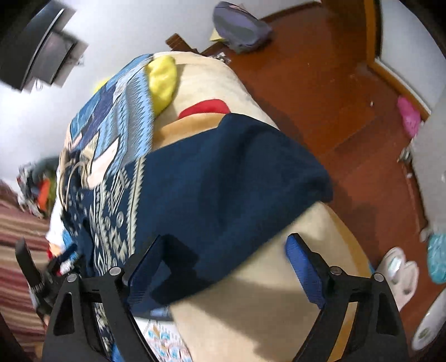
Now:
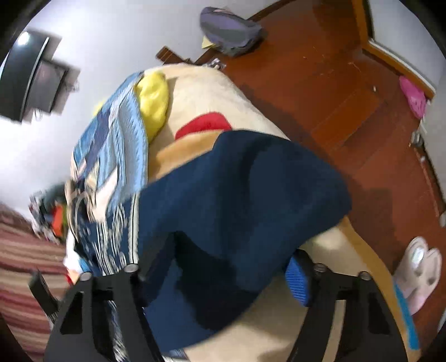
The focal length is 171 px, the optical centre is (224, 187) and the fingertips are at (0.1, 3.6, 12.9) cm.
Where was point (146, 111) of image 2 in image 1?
[154, 90]
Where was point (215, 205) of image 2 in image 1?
[213, 176]
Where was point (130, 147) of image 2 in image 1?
[135, 120]
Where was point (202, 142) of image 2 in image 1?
[207, 121]
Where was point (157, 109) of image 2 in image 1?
[164, 90]
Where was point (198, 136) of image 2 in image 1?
[204, 115]
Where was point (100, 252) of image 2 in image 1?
[94, 213]
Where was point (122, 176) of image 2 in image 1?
[124, 145]
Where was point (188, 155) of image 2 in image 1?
[193, 130]
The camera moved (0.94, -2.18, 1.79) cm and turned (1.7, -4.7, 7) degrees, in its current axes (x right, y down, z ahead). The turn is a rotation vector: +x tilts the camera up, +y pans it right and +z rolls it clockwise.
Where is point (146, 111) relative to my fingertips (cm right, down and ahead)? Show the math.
Match in image 1: (154, 90)
Lens distortion: too large to triangulate
Depth ≈ 24.6 cm
Right of the camera ≈ -13.2 cm
Down from the camera ≈ -12.8 cm
Offset = (right, down, depth) - fingertips = (-13.2, -12.8, 24.6) - (0.1, 3.6, 12.9) = (-13.3, -16.4, 11.7) cm
Between the fingers? no
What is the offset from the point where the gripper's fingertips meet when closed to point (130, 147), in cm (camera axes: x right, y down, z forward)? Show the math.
Match in image 1: (135, 120)
Lens distortion: too large to triangulate
Depth ≈ 22.4 cm
Right of the camera ≈ -14.2 cm
Down from the camera ≈ -6.0 cm
Offset = (right, down, depth) - fingertips = (-14.2, -6.0, 22.4) - (0.1, 3.6, 12.9) = (-14.3, -9.6, 9.5) cm
Between the fingers? no
